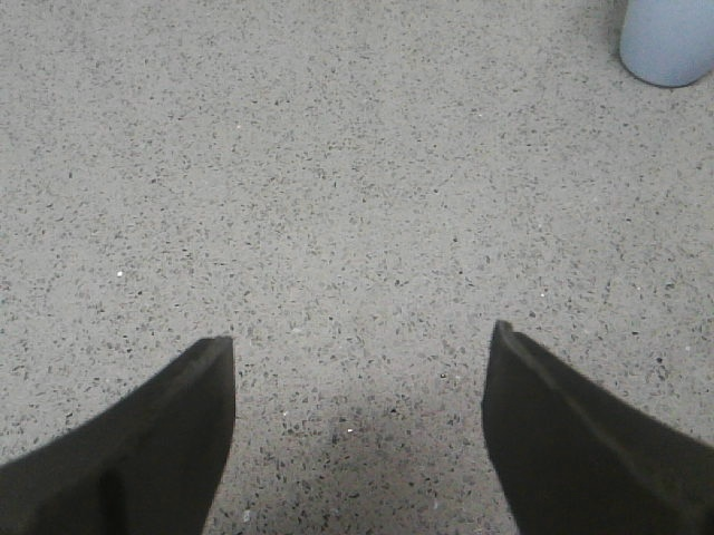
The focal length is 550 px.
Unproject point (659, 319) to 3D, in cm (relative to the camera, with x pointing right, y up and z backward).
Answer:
(14.8, -3.8, -27.1)

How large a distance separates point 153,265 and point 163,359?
5.2cm

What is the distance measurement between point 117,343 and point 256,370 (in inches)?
2.74

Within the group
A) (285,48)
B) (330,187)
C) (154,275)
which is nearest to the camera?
(154,275)

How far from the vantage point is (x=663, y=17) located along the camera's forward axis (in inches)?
12.16

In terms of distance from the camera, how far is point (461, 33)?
0.372 meters

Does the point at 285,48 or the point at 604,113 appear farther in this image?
the point at 285,48

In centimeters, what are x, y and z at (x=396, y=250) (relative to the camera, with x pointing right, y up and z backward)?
(2.1, -0.4, -29.2)

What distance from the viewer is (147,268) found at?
0.288 metres

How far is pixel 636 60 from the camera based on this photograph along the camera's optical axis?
34.1 centimetres

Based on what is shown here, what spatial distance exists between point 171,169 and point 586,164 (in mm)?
240

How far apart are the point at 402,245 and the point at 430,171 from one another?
5.2 centimetres

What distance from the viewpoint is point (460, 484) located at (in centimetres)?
23.5

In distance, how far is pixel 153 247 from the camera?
0.293m

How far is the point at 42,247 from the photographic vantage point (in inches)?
11.56

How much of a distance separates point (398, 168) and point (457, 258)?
0.066m

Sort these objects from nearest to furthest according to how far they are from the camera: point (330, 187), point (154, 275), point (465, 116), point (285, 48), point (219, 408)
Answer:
point (219, 408)
point (154, 275)
point (330, 187)
point (465, 116)
point (285, 48)

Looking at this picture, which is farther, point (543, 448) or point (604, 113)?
point (604, 113)

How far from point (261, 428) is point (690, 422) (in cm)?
19.2

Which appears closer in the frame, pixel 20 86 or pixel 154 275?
pixel 154 275

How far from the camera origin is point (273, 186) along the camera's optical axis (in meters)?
0.312

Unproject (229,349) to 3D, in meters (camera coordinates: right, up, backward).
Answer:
(-0.027, -0.022, -0.114)

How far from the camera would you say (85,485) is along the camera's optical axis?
0.065 meters
